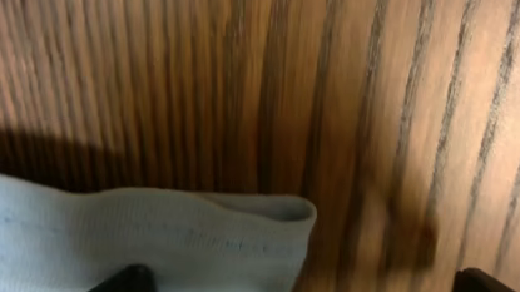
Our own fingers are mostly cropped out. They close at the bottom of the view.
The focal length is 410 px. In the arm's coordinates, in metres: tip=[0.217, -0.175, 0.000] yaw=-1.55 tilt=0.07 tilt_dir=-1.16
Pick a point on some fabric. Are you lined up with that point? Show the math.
Fabric: pixel (14, 242)
Where the gripper would land: (300, 277)
Error right in the image ~ -0.063 m
Error up in the image ~ 0.014 m
Image right, in the arm's axes = (cos(yaw), sin(yaw)) = (cos(-1.55), sin(-1.55)) = (0.021, -1.000)
Image up, in the arm's axes = (-sin(yaw), cos(yaw)) = (1.000, 0.021)
Move = error right * image right + error up * image up = -0.063 * (0.021, -1.000) + 0.014 * (1.000, 0.021) = (0.013, 0.063) m
Target = tip + move = (0.217, -0.175) + (0.013, 0.063) = (0.230, -0.112) m
Length of the move = sqrt(0.013**2 + 0.063**2) = 0.064 m
Lined up (within 0.02 m)? 0.064 >= 0.02, so no
